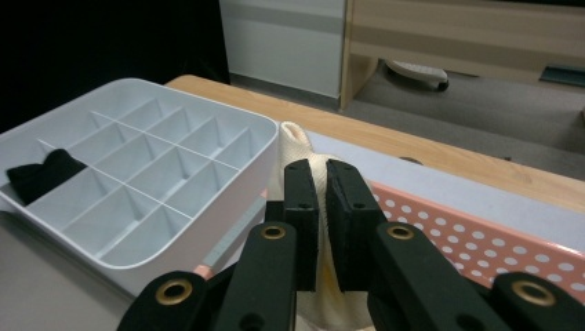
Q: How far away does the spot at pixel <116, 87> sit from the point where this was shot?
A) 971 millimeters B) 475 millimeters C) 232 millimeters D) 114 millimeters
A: B)
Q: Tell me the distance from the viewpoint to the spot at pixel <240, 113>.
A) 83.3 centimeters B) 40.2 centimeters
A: B)
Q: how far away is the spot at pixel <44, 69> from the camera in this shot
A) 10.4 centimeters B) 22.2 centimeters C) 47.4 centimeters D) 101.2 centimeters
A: D)
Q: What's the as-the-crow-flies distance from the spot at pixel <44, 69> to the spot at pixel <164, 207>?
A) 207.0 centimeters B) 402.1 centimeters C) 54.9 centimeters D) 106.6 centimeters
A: D)
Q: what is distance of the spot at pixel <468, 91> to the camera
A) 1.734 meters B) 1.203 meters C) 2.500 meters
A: A)
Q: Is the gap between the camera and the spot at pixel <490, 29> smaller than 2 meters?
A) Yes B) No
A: A)
